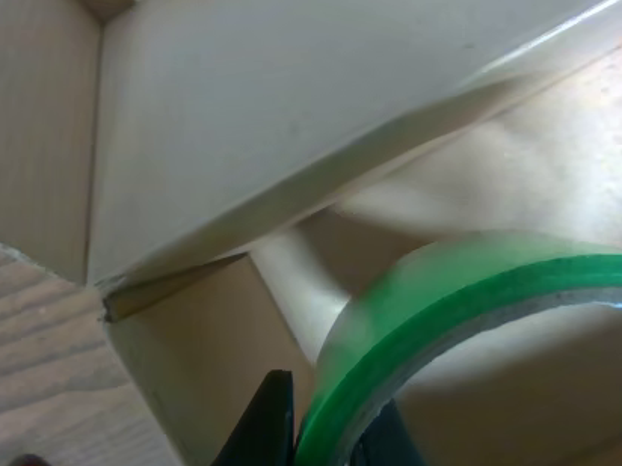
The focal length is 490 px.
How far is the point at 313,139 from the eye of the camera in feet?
0.325

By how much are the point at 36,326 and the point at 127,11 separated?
137 millimetres

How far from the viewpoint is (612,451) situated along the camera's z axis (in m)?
0.185

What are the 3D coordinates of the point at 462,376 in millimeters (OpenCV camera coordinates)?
(59, 56, 192)

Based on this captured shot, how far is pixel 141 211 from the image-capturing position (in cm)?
10.9

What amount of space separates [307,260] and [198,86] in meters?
0.092

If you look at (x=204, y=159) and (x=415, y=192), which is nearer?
(x=204, y=159)

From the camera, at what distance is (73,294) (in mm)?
210

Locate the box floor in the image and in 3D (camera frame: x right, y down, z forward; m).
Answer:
(553, 131), at (0.094, -0.039, 0.189)

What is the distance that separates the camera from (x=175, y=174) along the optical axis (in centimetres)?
11.1

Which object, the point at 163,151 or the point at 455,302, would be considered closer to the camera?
the point at 455,302

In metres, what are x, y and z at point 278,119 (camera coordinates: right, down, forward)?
(-0.007, -0.025, 0.107)

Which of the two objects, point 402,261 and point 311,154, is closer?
point 311,154

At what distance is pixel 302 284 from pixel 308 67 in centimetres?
10.6

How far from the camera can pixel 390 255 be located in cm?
19.6

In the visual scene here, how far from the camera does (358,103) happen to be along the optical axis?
0.099 meters

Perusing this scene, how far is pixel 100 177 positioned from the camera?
0.123 meters

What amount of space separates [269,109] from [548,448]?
0.170 metres
